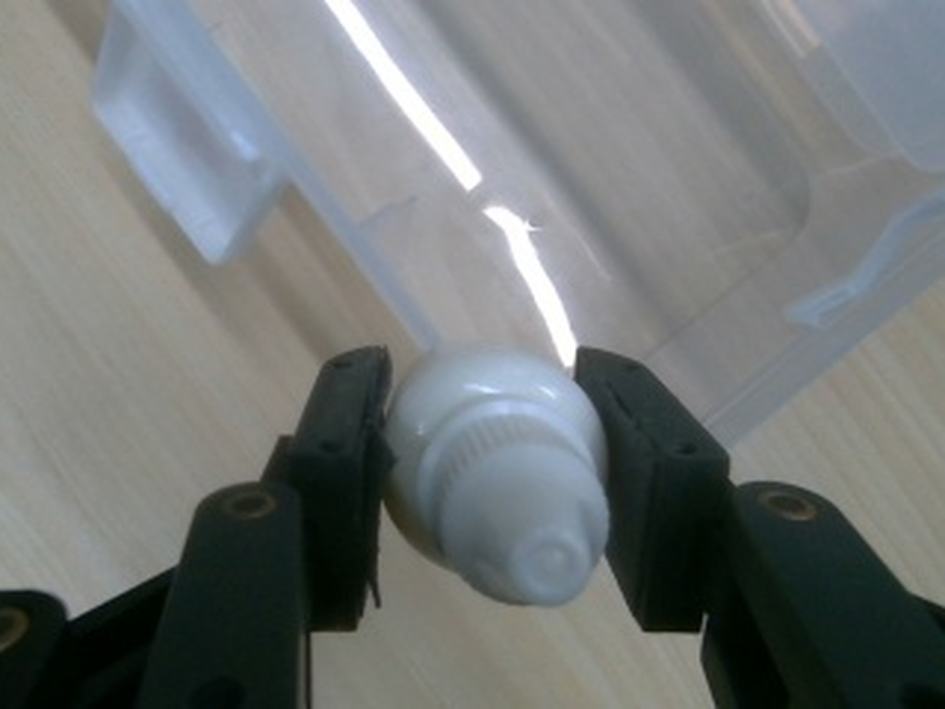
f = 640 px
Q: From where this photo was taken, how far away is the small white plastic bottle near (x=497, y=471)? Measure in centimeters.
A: Looks like 7.2cm.
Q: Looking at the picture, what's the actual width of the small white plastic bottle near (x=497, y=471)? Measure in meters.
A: It's about 0.028m across.
